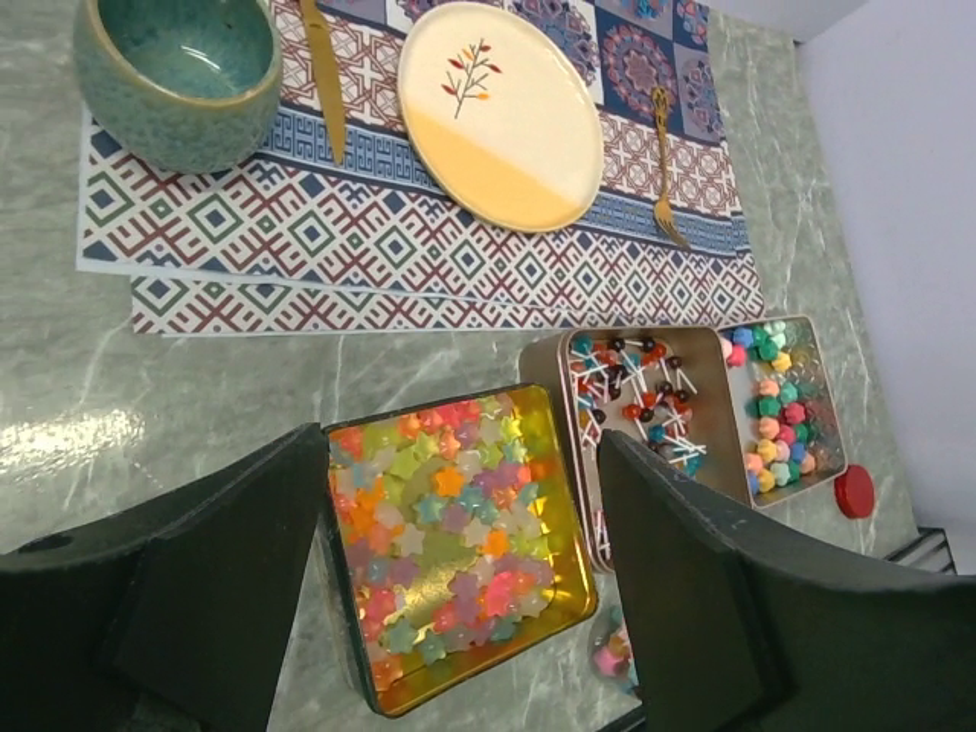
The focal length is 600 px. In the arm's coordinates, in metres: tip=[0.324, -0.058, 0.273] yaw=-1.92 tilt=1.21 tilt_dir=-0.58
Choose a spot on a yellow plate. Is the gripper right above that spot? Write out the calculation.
Yellow plate: at (499, 113)
Spot straight below the gripper: (262, 490)
Offset right in the image ≈ 0.156 m
Offset up in the image ≈ 0.322 m
Image right, in the arm's axes = (cos(yaw), sin(yaw)) = (cos(-1.92), sin(-1.92)) = (-0.342, -0.940)
Image up, in the arm's axes = (-sin(yaw), cos(yaw)) = (0.940, -0.342)
Move = offset right × image right + offset up × image up = 0.156 × (-0.342, -0.940) + 0.322 × (0.940, -0.342) = (0.249, -0.257) m
Goal = tip + move = (0.324, -0.058) + (0.249, -0.257) = (0.573, -0.315) m
Length of the move = √(0.249² + (-0.257)²) = 0.358 m
Lined up (within 0.02 m)? 0.358 ≥ 0.02, so no
